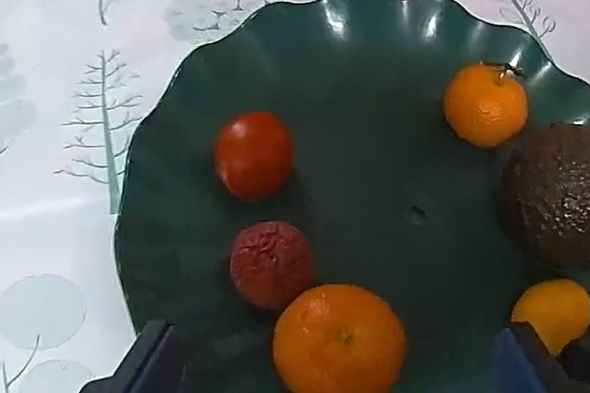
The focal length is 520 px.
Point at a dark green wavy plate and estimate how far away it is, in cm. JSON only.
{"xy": [378, 62], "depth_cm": 25.3}
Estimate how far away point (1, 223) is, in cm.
20.5
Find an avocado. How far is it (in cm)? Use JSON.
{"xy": [575, 194], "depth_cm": 18.5}
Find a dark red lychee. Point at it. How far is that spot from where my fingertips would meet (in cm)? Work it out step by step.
Where the fingertips would meet: at (331, 332), depth ≈ 13.1 cm
Dark red lychee: at (271, 263), depth ≈ 18.4 cm
Ahead = object depth − fingertip depth = 18.4 − 13.1 = 5.3 cm
Right of the fingertips ≈ -2.1 cm
Down from the fingertips ≈ -1.1 cm
Total distance = √(ahead² + right² + down²) = √(5.3² + (-2.1)² + (-1.1)²) = 5.8 cm
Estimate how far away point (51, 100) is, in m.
0.23
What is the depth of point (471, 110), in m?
0.23
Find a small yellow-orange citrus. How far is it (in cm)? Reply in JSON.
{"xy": [554, 313], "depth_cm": 18.8}
